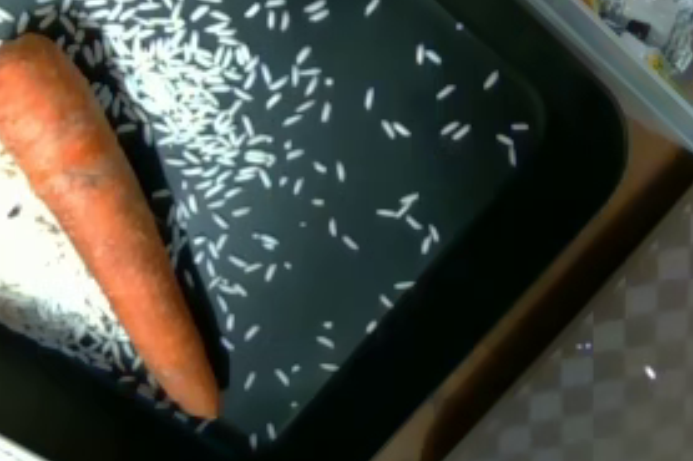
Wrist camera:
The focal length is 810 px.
Tell me the distance between the camera and the orange carrot. Report lengths in millimetres.
218 millimetres
Could you tell me the width of the orange carrot in millimetres?
24 millimetres
In the real world, how long is the orange carrot in millimetres?
133 millimetres
